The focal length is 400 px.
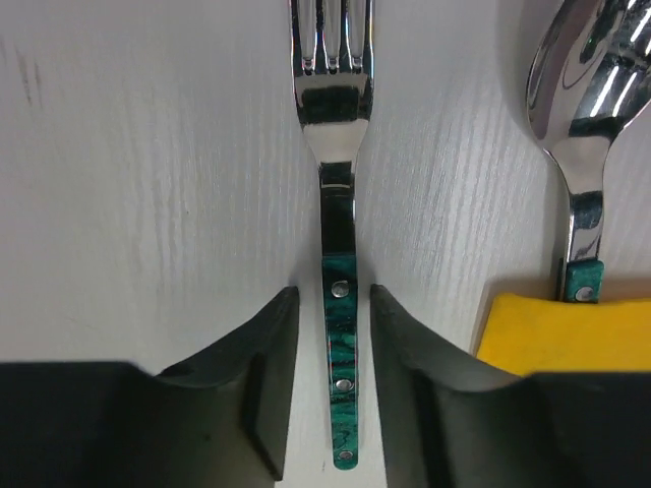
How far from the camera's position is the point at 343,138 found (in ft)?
0.407

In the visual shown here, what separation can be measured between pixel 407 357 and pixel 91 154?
0.373 ft

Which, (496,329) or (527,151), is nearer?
(527,151)

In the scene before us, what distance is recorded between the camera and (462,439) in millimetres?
38

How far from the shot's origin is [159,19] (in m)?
0.109

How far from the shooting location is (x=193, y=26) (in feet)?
0.361

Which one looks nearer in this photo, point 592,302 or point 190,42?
point 190,42

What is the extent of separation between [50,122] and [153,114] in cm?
3.2

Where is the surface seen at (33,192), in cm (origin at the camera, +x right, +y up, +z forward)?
(-9.8, 1.7, 12.9)

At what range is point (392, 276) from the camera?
0.146m

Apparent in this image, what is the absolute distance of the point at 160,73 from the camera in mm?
115

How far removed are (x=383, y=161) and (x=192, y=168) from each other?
6.1cm

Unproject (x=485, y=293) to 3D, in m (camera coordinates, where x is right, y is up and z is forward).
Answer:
(0.059, -0.018, 0.150)

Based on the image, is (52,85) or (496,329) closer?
(52,85)

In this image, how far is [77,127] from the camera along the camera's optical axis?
121 millimetres

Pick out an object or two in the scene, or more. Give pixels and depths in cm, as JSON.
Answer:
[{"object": "fork", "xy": [338, 203], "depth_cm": 13.1}]

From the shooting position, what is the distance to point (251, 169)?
0.419 feet

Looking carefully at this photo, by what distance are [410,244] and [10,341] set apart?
160mm
